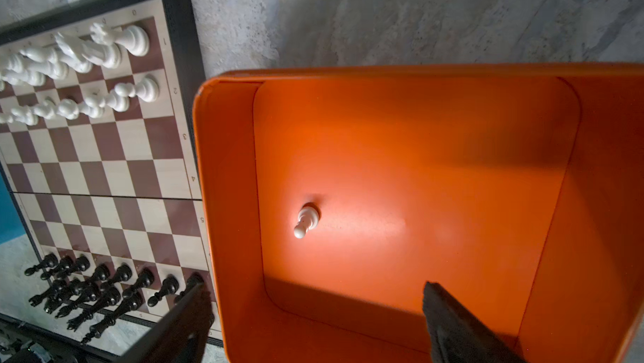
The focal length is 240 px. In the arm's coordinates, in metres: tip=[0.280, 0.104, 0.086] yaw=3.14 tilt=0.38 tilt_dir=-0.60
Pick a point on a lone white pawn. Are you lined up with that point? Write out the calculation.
Lone white pawn: at (306, 219)
Where the gripper would land: (347, 209)
Gap right in the image: about -0.026 m
Gap up in the image: about -0.006 m
Image right, in the arm's axes = (cos(yaw), sin(yaw)) = (cos(3.14), sin(3.14)) = (-1.000, 0.002)
Image up, in the arm's axes = (-sin(yaw), cos(yaw)) = (-0.002, -1.000)
Move = gap right * image right + gap up * image up = -0.026 * (-1.000, 0.002) + (-0.006) * (-0.002, -1.000) = (0.026, 0.006) m
Target = tip + move = (0.280, 0.104) + (0.026, 0.006) = (0.306, 0.110) m
Distance to move = sqrt(0.026^2 + 0.006^2) = 0.027 m
Lined up (within 0.02 m)? 0.027 >= 0.02, so no
